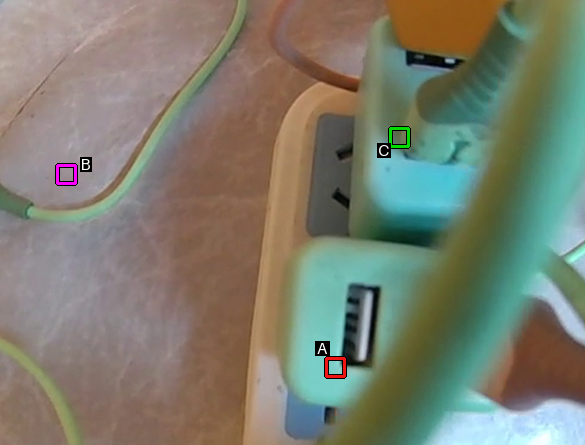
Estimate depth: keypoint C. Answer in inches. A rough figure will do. roughly 3 in
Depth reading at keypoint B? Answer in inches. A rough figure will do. roughly 6 in
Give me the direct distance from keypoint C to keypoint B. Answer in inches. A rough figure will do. roughly 4 in
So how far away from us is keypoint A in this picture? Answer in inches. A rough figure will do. roughly 3 in
